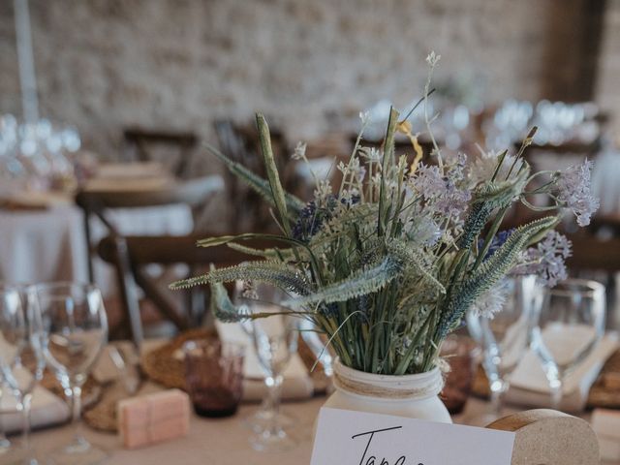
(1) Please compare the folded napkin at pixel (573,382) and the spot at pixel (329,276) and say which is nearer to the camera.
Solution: That's the spot at pixel (329,276).
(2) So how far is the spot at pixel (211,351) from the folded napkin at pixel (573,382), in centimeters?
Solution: Somewhere around 42.8 cm.
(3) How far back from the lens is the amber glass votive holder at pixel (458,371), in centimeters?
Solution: It's 119.9 cm away.
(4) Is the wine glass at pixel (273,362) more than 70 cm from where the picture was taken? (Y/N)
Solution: Y
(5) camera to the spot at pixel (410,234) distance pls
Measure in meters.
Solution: Its depth is about 0.883 m.
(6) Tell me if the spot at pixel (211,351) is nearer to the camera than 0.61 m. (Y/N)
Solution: N
